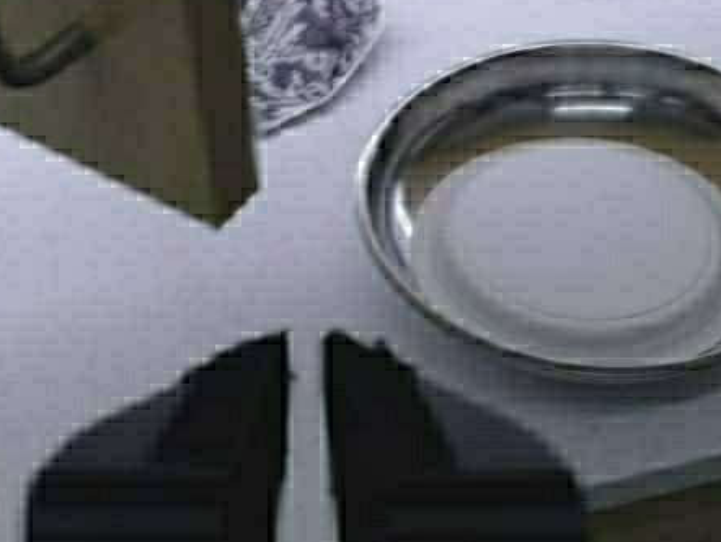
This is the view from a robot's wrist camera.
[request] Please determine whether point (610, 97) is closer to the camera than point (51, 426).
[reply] no
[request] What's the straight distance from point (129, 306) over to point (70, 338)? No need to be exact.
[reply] approximately 43 mm
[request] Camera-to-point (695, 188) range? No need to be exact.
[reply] approximately 753 mm
